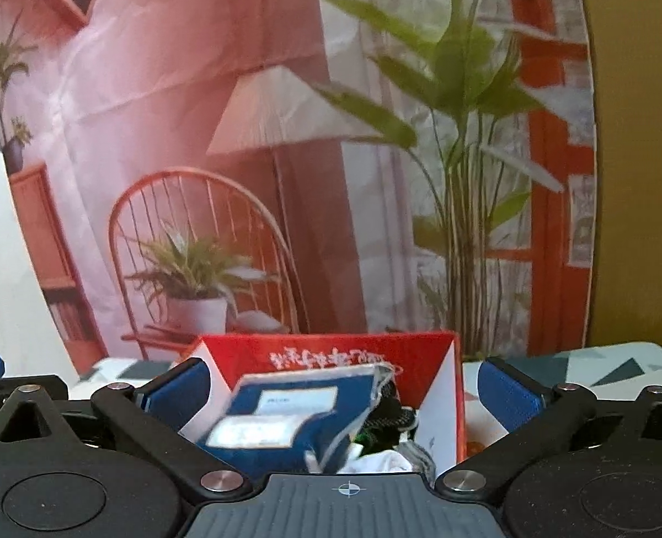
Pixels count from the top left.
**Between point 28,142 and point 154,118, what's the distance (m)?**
Looks like 0.422 m.

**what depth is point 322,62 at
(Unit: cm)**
58.2 cm.

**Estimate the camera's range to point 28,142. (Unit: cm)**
77.0 cm.

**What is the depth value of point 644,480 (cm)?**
Point 644,480 sits about 4.7 cm away.

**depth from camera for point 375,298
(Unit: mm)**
Roughly 730 mm from the viewpoint.

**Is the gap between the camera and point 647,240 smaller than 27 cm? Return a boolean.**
false

